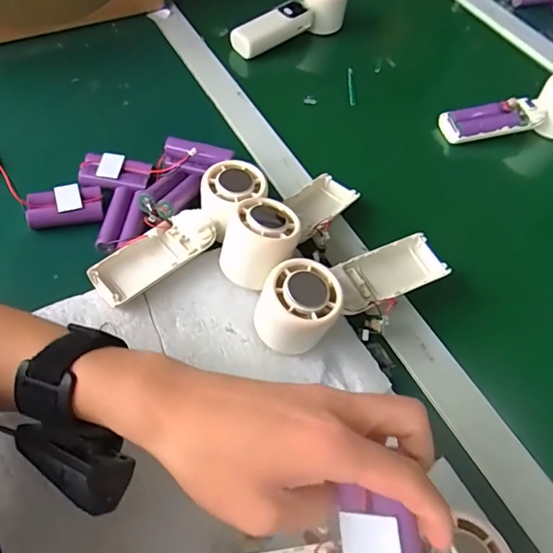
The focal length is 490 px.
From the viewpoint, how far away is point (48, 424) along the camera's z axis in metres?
0.247

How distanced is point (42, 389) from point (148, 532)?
13.1 centimetres

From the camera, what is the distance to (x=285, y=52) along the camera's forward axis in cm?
67.4

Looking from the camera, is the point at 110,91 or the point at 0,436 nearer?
the point at 0,436

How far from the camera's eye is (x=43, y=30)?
0.561 m

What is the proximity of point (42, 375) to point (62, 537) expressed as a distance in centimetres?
12.5

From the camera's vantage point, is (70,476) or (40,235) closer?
(70,476)

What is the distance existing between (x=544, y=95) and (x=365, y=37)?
0.241 meters

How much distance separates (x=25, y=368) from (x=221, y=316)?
17.3 centimetres

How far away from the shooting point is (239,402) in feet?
0.731

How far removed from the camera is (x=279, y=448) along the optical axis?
0.679 ft

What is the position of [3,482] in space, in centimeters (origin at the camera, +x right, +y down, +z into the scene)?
(-17.7, 13.4, 30.4)

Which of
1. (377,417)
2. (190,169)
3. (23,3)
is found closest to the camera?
(377,417)

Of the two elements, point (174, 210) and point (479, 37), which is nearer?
point (174, 210)

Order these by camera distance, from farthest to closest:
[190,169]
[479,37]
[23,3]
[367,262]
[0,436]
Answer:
[479,37] > [23,3] > [190,169] > [367,262] > [0,436]

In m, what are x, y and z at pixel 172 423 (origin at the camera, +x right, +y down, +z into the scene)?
(-0.047, 0.066, 0.220)

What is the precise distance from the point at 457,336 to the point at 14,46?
0.653m

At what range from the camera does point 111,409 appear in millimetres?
226

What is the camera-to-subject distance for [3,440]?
0.320 metres

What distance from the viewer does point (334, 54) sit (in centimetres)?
68.6

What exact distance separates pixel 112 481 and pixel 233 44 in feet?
1.753

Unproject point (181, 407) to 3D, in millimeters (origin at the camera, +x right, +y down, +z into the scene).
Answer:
(-44, 61, 225)

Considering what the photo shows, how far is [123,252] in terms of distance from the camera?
396 mm
